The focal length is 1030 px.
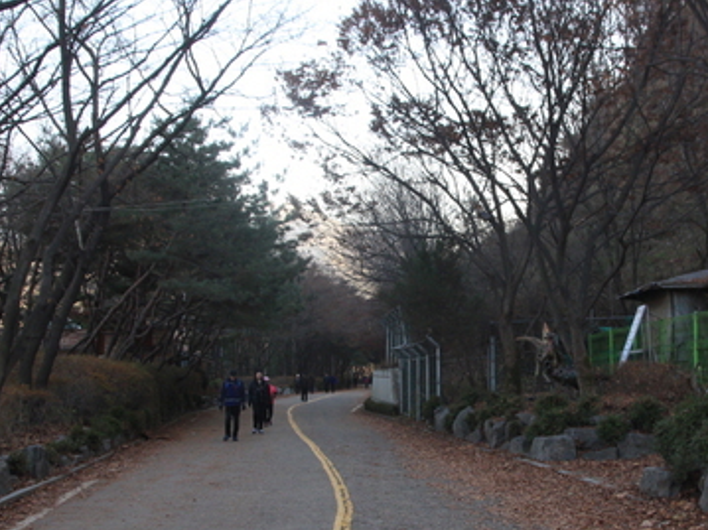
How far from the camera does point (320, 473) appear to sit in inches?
689

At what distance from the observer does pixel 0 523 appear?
522 inches

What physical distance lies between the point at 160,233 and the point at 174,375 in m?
10.5

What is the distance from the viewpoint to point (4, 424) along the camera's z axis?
2099cm

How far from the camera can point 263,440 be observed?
90.2ft

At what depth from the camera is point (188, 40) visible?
19612 mm

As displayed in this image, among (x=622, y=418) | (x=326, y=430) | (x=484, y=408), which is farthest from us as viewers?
(x=326, y=430)

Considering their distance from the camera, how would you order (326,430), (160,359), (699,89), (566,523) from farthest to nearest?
(160,359) → (326,430) → (699,89) → (566,523)

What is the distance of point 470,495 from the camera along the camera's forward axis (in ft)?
47.1

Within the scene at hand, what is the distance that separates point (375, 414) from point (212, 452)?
20.6 metres

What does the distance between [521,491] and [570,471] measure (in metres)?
1.59

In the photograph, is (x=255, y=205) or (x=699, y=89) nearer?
(x=699, y=89)

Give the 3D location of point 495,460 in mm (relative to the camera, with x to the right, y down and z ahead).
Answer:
(2720, 3748, 19383)

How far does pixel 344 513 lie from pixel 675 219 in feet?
74.5

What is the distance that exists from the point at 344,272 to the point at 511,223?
16.3 metres

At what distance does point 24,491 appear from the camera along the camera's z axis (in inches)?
624

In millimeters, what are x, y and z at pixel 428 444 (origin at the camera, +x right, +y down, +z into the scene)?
(1830, 4392, 24873)

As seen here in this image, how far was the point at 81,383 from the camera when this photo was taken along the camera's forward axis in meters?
26.3

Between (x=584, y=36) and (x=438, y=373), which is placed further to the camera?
(x=438, y=373)

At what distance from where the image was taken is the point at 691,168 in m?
21.9

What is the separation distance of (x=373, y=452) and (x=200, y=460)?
3779 millimetres

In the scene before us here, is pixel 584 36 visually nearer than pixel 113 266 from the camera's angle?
Yes

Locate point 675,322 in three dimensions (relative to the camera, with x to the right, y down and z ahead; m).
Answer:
(6.53, 1.15, 20.36)
